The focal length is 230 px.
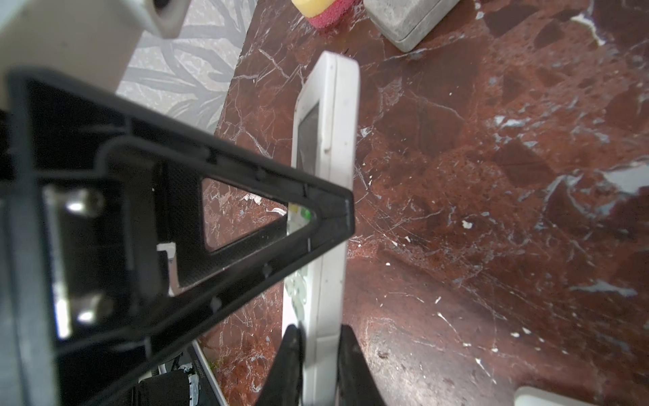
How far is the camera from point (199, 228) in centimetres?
11.9

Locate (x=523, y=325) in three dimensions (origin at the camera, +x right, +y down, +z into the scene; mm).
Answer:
(122, 66, 133)

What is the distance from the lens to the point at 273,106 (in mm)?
355

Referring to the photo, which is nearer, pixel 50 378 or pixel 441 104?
pixel 50 378

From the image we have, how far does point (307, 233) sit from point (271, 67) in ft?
1.279

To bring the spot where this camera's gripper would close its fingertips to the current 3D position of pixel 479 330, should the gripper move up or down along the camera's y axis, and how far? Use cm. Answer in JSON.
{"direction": "down", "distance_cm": 2.5}

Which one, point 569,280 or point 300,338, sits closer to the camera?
point 300,338

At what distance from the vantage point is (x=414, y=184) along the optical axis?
7.51 inches

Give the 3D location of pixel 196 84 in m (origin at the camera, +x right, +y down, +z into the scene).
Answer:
(-0.268, -0.251, 0.511)

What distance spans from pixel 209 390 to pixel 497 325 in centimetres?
35.1

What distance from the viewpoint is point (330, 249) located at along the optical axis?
0.074 m

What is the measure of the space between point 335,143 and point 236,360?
31.4 centimetres

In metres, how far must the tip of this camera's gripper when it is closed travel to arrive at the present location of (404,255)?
0.116

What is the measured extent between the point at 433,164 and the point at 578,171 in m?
0.078

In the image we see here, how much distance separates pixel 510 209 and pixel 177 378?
16.67 inches

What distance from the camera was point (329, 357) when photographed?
8.2 cm

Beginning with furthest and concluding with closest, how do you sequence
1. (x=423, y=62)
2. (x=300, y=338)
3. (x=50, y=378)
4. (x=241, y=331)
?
(x=241, y=331) → (x=423, y=62) → (x=300, y=338) → (x=50, y=378)

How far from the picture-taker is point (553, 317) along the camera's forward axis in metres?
0.127

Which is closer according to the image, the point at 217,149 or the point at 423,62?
the point at 217,149

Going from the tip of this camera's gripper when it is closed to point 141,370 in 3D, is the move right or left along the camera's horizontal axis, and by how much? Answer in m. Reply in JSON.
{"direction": "left", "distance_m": 0.037}

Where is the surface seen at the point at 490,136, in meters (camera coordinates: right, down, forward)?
(0.125, -0.045, 0.163)

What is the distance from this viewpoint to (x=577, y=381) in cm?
11.7

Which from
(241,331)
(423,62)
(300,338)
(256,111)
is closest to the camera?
(300,338)

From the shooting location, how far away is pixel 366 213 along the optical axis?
21.4 centimetres

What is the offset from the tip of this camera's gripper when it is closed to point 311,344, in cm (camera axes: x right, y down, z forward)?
(-0.1, -0.4, -1.3)

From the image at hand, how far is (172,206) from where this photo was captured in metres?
0.116

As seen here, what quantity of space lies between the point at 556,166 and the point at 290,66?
0.329m
